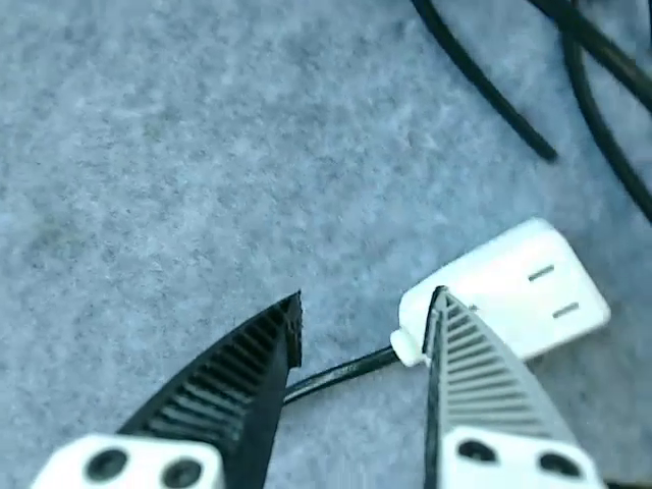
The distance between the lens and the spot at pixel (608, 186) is 13 centimeters.
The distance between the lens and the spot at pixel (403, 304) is 14 centimeters.
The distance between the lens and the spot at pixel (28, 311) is 16 centimeters.
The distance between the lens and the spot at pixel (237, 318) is 16 centimeters.
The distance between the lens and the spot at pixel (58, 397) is 17 centimeters.
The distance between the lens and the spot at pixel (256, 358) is 10 centimeters.
